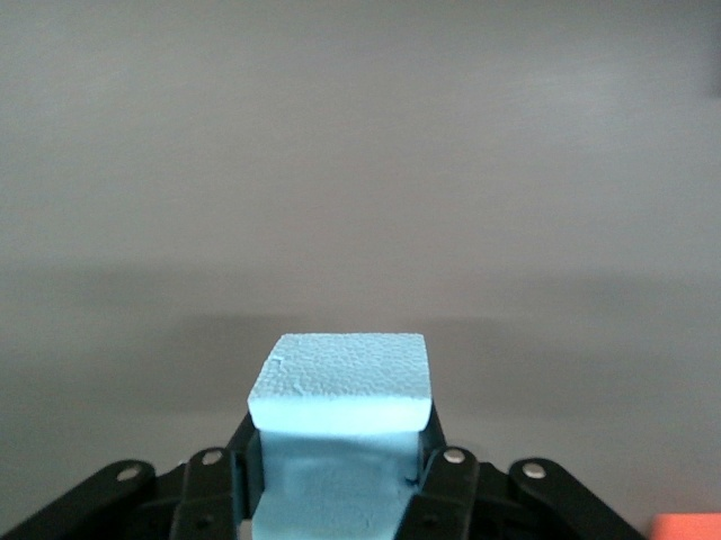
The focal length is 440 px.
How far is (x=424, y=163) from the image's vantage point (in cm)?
30.5

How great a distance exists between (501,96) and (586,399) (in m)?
0.244

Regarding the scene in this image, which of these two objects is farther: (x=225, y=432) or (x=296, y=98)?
(x=225, y=432)

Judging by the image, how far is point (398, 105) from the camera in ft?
0.972

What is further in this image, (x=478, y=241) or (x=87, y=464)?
(x=87, y=464)

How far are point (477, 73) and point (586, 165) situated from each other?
10.2cm

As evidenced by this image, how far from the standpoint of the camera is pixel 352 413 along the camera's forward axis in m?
0.128

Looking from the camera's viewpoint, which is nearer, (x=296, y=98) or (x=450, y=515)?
(x=450, y=515)

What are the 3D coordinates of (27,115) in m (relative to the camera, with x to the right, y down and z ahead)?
(-0.224, -0.105, 0.288)

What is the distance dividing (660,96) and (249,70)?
284 millimetres

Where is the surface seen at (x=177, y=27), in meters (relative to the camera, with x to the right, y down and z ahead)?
(-0.121, -0.159, 0.281)

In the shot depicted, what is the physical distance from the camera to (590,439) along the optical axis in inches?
14.00

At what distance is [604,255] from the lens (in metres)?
0.324

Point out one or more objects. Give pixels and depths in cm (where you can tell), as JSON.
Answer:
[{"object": "orange block", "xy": [686, 527]}, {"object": "blue block", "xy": [341, 432], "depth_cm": 13.0}]

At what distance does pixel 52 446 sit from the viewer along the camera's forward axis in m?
0.338

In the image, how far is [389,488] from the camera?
13.4 cm

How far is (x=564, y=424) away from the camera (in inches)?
13.84

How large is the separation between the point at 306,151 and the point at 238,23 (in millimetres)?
92
